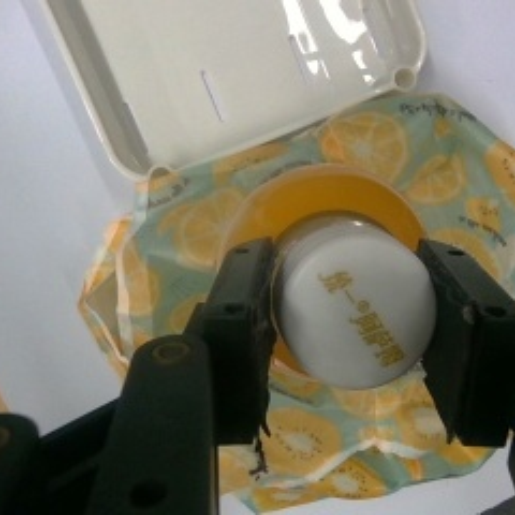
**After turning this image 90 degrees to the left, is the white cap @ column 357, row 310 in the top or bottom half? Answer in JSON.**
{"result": "top"}

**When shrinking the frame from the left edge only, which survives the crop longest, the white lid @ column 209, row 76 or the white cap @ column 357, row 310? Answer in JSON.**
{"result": "the white cap"}

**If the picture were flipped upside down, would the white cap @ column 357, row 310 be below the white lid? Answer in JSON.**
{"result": "no"}

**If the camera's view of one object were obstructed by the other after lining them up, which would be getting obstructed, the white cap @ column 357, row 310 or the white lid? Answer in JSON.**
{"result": "the white lid"}

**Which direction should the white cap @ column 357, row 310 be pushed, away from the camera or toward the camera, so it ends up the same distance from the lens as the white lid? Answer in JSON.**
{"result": "away from the camera"}

